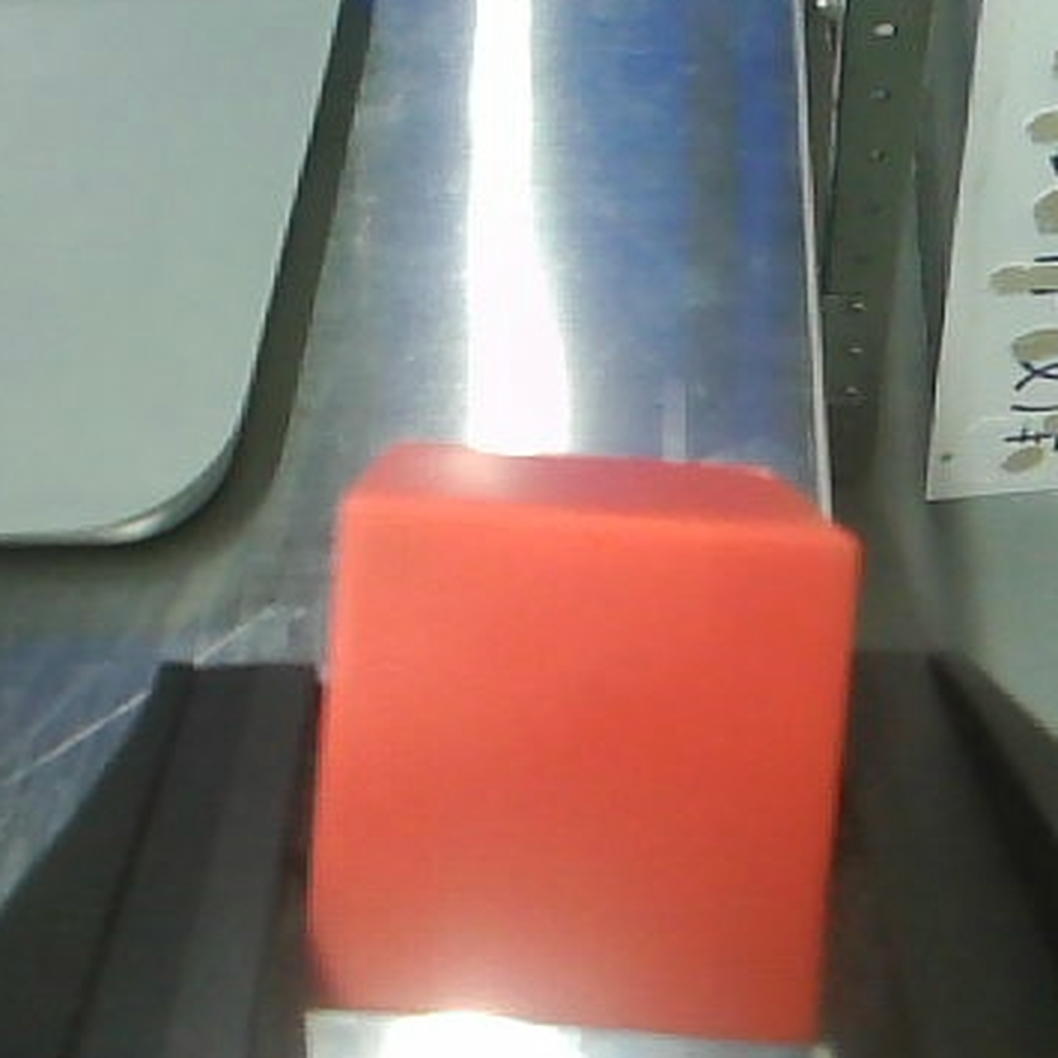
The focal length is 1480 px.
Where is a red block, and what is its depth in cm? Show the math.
Position in the image: (588, 675)
Edge pixels: (323, 720), (839, 761)
Size in pixels = sqrt((839 - 323)^2 + (761 - 720)^2) = 518 px
Real size: about 3.3 cm
Distance from the camera = focal length * real size / size in pixels = 1480 * 3.3 / 518 = 9.4 cm
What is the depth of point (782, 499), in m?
0.10
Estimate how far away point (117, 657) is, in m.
0.32
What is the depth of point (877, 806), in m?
0.10
